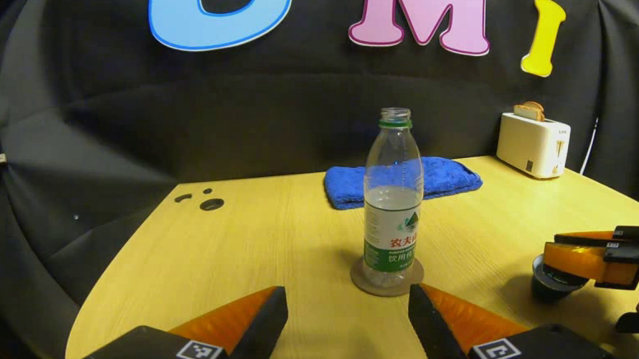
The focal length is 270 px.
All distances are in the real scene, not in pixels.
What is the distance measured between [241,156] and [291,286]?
390 mm

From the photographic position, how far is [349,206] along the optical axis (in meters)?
0.472

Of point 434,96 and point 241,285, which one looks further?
point 434,96

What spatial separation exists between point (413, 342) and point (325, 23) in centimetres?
59.0

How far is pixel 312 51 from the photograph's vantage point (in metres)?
0.471

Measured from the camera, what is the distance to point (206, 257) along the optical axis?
347mm

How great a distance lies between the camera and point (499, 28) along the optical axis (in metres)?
0.453

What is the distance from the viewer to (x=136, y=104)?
0.464m

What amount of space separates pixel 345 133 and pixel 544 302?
0.535 metres

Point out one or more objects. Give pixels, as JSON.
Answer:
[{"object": "water bottle", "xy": [392, 198]}]

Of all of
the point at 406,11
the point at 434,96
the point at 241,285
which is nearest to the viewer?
the point at 241,285

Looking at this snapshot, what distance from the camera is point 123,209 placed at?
1.741ft

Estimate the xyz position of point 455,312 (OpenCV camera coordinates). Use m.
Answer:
(0.066, 0.078, 0.105)

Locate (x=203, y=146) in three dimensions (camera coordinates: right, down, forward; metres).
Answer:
(-0.269, -0.082, 0.562)

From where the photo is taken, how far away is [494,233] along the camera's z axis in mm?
353

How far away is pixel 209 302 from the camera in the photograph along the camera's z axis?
26.4 centimetres

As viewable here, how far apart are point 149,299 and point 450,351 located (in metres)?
0.339

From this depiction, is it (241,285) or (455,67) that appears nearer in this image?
(241,285)
